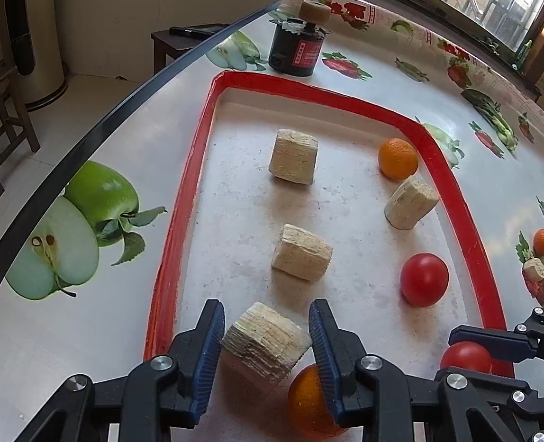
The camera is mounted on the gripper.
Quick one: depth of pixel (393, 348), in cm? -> 15
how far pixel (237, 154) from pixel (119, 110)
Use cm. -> 11
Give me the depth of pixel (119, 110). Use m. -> 0.20
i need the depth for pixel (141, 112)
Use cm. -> 18
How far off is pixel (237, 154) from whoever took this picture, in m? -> 0.20
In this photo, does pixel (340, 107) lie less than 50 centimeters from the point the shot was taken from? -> yes
